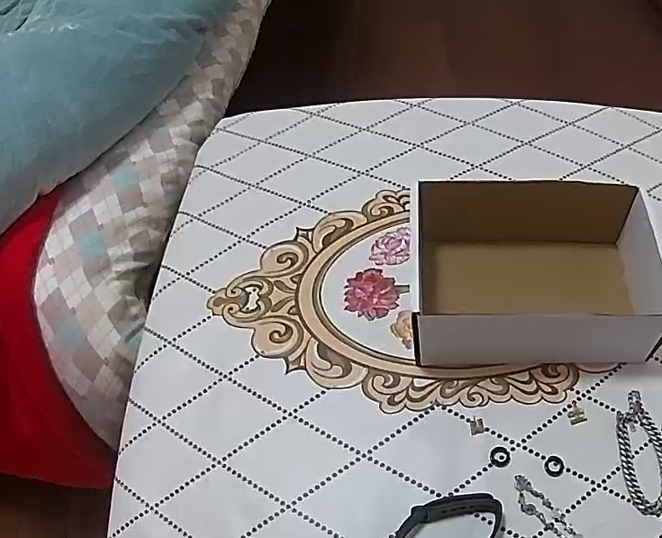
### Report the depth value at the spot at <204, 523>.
It's roughly 34.7 centimeters from the lens.

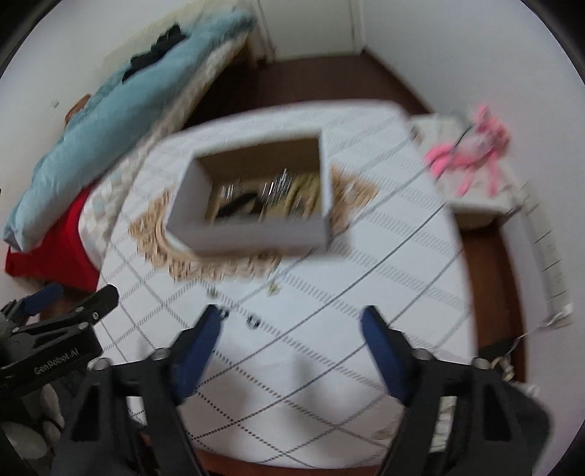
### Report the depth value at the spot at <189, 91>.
It's roughly 61.2 centimeters from the lens.

